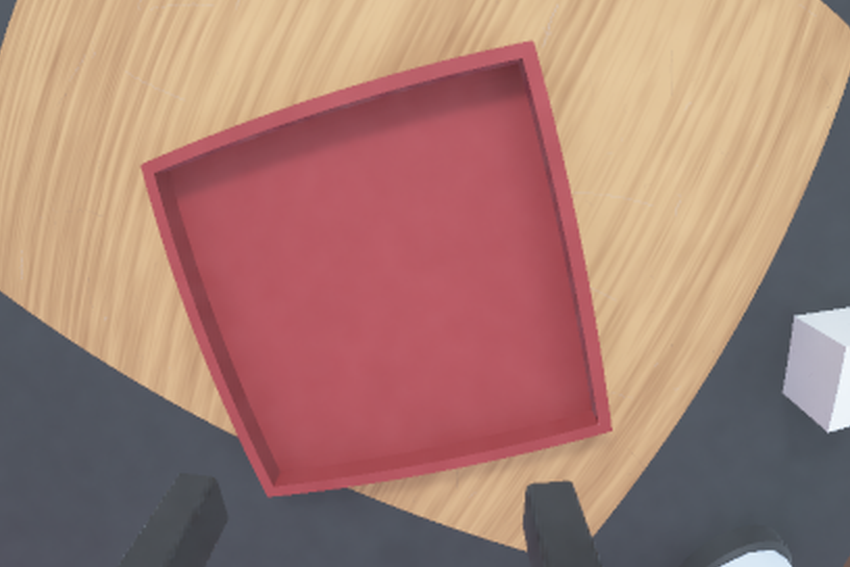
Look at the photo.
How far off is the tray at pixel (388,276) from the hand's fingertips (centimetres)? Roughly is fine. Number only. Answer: 12
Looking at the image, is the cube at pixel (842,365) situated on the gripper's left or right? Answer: right
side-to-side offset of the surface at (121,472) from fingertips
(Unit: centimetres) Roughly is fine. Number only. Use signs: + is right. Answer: -19
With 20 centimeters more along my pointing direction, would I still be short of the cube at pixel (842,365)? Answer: Nope
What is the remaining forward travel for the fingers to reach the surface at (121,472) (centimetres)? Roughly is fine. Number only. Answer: 12
